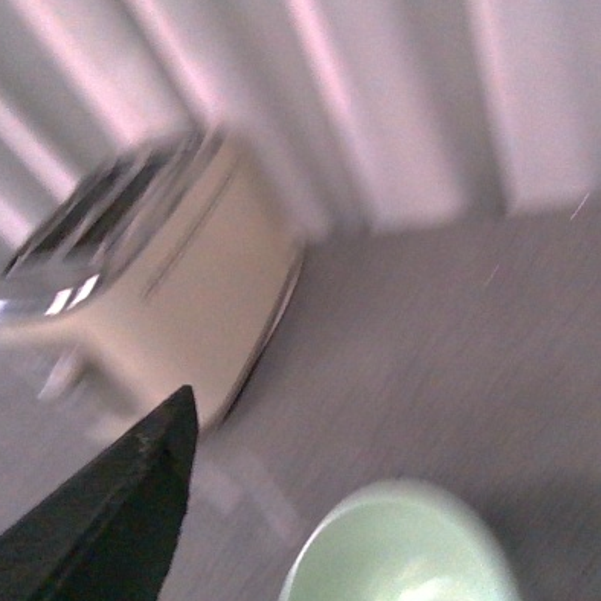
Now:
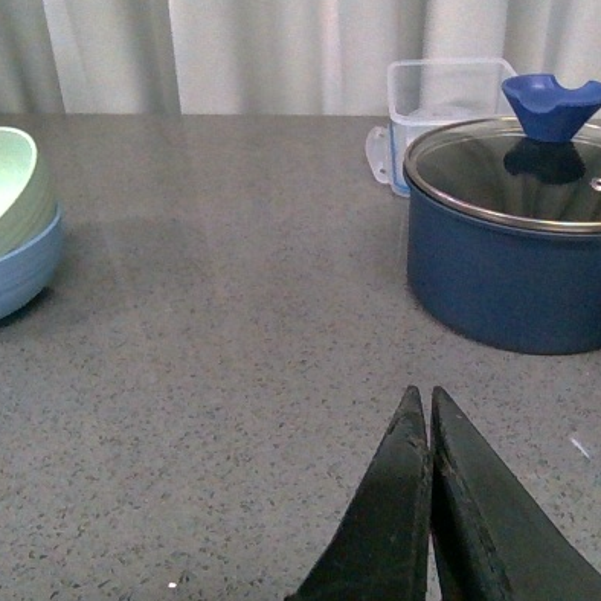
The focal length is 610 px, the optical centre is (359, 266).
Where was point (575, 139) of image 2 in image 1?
out of view
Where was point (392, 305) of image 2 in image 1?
out of view
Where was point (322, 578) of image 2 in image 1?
on the gripper
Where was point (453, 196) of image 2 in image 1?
out of view
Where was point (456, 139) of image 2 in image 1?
out of view
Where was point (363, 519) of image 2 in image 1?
on the gripper
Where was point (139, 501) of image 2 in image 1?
out of view
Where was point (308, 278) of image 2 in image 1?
out of view
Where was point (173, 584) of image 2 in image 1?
out of view
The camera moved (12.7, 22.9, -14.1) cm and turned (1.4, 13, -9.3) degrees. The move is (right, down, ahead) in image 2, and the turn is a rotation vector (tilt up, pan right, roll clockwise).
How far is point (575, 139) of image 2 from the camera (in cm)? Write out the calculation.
In image 1: out of view, so can't triangulate
Depth ≈ 38.7 cm
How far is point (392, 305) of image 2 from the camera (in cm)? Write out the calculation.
In image 1: out of view, so can't triangulate
Depth ≈ 39.2 cm
